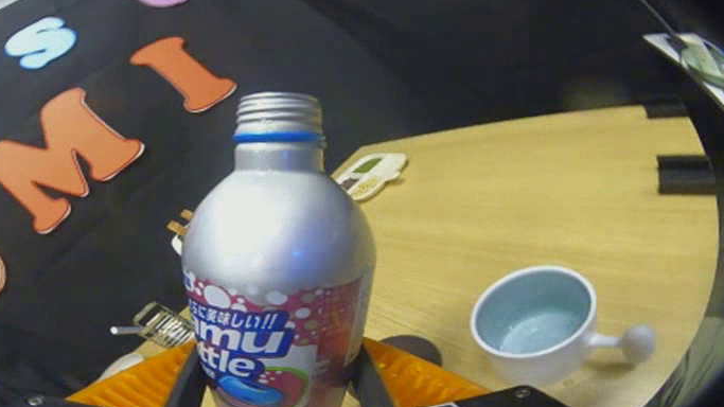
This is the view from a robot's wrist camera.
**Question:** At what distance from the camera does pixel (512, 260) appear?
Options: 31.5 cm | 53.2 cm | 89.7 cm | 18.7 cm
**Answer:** 31.5 cm

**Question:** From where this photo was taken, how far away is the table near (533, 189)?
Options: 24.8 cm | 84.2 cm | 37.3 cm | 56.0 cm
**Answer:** 37.3 cm

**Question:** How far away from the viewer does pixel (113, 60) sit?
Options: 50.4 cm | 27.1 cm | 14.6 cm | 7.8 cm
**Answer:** 50.4 cm

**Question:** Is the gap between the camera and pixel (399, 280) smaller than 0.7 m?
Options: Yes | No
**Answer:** Yes

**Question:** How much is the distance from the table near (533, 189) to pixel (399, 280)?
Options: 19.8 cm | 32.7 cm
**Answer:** 19.8 cm

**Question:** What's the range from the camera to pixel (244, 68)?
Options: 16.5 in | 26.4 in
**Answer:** 26.4 in

